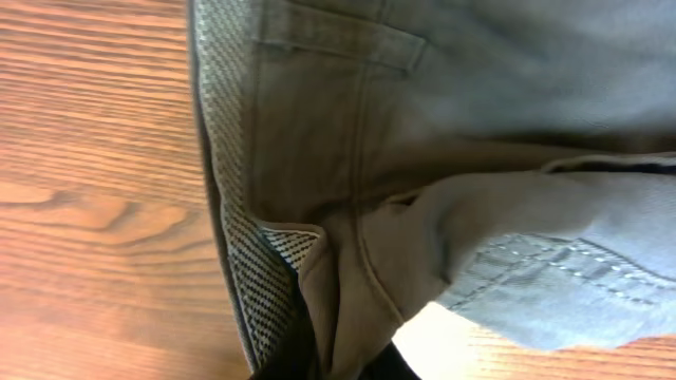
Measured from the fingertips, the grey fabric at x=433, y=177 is 2.6 inches away.
